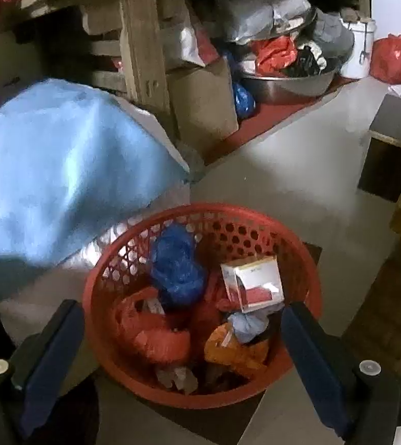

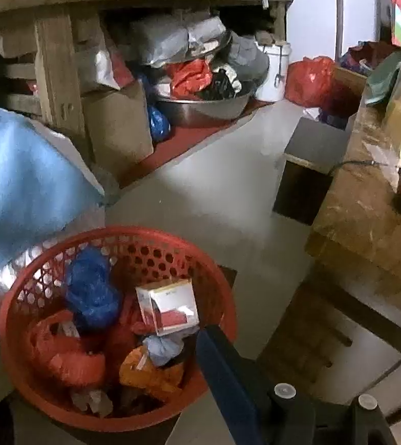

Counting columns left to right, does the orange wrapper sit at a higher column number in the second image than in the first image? No.
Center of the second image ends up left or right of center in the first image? Right.
